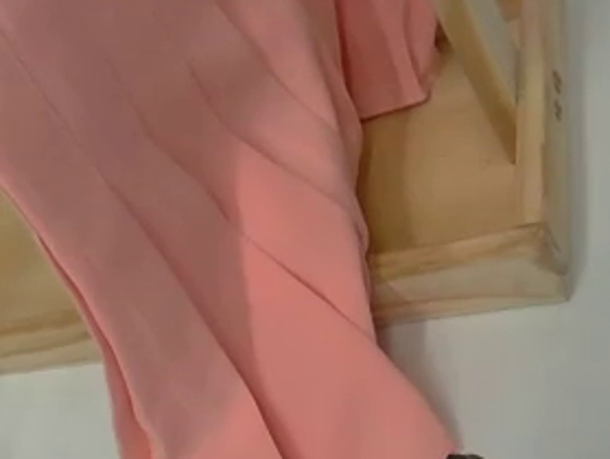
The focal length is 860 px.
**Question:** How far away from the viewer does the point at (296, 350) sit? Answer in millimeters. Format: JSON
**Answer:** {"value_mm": 452}

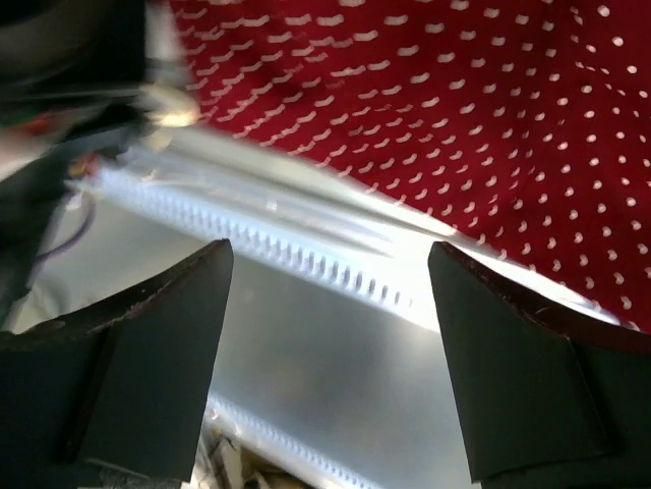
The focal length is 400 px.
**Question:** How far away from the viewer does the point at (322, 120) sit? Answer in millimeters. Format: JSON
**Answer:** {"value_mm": 243}

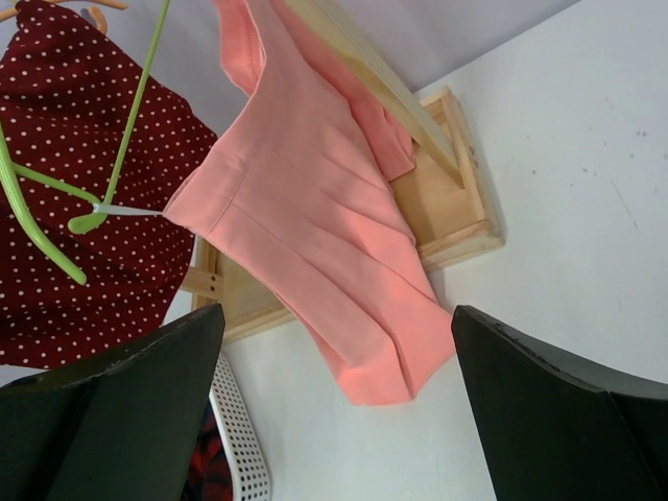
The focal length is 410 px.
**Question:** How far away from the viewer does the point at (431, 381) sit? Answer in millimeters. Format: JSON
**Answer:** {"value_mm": 493}

